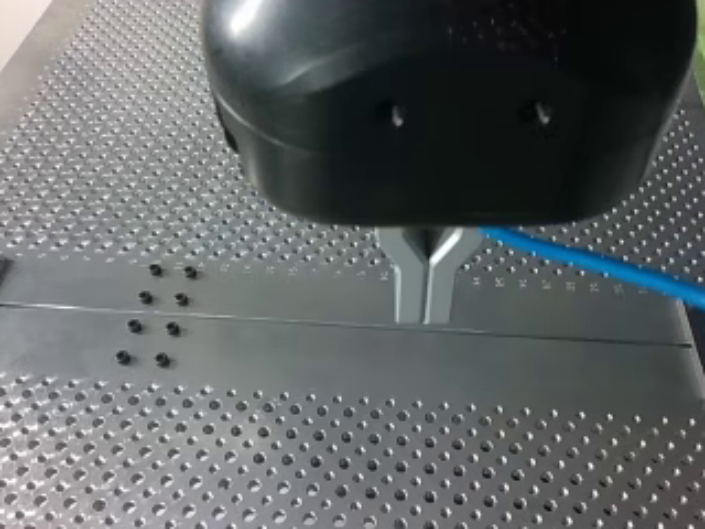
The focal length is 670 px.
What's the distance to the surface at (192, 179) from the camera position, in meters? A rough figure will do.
That's 0.66 m.
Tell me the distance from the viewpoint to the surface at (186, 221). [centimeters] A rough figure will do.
Roughly 62 cm.
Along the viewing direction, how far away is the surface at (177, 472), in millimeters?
Roughly 460 mm from the viewpoint.
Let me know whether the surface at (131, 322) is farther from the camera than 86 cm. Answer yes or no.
No.
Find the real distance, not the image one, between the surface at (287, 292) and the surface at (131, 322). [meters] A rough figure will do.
The distance is about 0.13 m.
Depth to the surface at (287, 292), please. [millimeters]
Its depth is about 566 mm.
